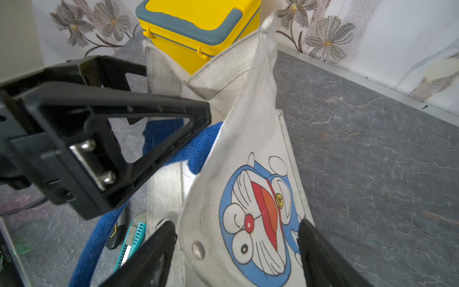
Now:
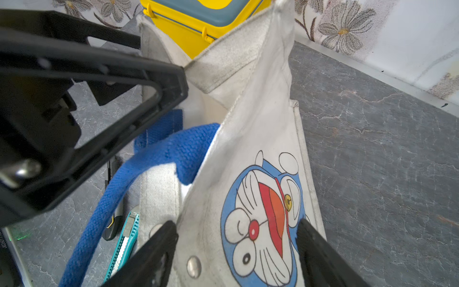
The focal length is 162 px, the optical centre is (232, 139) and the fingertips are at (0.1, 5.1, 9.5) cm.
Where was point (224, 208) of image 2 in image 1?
[222, 201]
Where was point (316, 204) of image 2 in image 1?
[305, 204]
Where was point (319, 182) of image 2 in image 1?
[311, 184]
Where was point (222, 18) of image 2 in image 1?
[214, 37]
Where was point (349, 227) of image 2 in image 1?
[342, 225]
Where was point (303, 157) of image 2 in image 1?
[291, 161]
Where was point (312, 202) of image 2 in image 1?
[302, 202]
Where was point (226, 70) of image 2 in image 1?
[223, 80]
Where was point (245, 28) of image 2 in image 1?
[239, 46]
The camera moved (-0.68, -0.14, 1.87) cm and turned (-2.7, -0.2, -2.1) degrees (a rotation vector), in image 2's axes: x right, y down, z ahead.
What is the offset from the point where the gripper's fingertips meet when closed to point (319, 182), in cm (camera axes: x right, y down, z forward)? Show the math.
Match in image 1: (311, 184)
Lens distortion: small, but non-square pixels can throw off triangulation
Depth ≈ 28.6 cm
Right of the camera ≈ 15.4 cm
Down from the camera ≈ 7.1 cm
From the fingertips = (right, down, depth) − fingertips = (15.4, 7.1, 28.6) − (0.1, 5.1, 9.5) = (15.3, 2.0, 19.1) cm
Between the fingers? no
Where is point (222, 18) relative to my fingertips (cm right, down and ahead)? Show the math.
Match in image 1: (214, 37)
Lens distortion: small
With the camera's turn undone = (214, 37) rotated by (2.7, 0.2, 2.1) degrees = (218, 25)
Parallax in y = 25 − 18 = 7 px, too small to triangulate
Depth ≈ 23.0 cm
Right of the camera ≈ -1.5 cm
Down from the camera ≈ -16.1 cm
From the fingertips = (right, down, depth) − fingertips = (-1.5, -16.1, 23.0) − (0.1, 5.1, 9.5) = (-1.6, -21.2, 13.5) cm
Between the fingers? no
